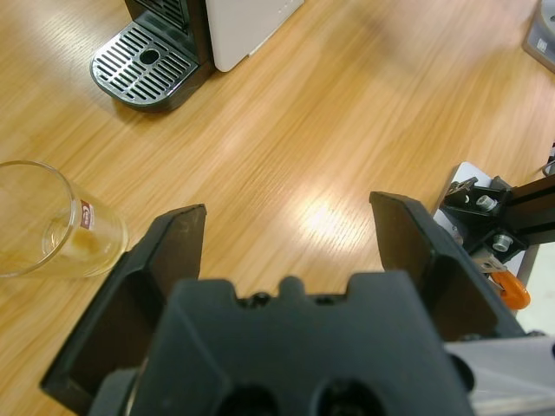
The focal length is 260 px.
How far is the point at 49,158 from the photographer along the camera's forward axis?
233mm

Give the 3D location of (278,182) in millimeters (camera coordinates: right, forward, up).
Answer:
(-5, 262, 43)

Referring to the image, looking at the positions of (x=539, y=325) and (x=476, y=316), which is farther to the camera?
(x=539, y=325)

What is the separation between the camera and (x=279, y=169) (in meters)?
0.27

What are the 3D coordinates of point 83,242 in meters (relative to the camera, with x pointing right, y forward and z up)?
(-0.129, 0.165, -0.011)

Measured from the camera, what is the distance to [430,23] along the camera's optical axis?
0.35 m

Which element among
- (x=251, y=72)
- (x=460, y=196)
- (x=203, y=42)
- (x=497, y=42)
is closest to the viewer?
(x=203, y=42)

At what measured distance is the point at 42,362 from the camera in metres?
0.20

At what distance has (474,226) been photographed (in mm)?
255

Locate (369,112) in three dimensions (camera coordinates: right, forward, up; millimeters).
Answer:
(100, 298, 130)

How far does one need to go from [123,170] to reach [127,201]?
0.03 m

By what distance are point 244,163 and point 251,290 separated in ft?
0.41

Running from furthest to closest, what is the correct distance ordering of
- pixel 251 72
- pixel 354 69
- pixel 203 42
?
1. pixel 354 69
2. pixel 251 72
3. pixel 203 42

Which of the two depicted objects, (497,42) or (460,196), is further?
(497,42)

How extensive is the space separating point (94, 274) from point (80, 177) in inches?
3.63

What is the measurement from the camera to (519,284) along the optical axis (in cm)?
24.7

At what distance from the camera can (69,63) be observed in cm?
25.5

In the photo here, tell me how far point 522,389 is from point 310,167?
0.804ft

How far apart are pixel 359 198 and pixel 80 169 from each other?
0.27 m

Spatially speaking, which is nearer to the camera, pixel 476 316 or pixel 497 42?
pixel 476 316

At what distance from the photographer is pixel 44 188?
190mm

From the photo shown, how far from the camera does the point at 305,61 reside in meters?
0.30

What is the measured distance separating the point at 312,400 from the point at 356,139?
287mm
